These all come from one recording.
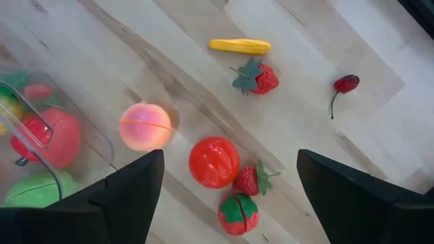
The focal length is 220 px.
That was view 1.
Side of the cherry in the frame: right.
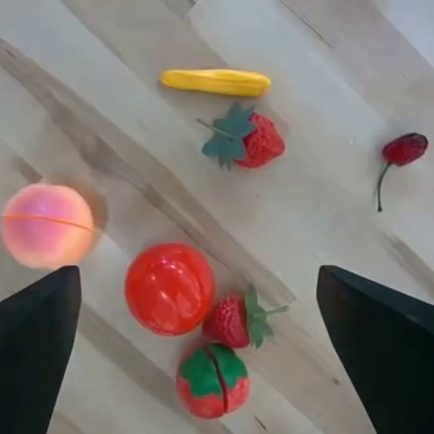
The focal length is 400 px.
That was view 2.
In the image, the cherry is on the right.
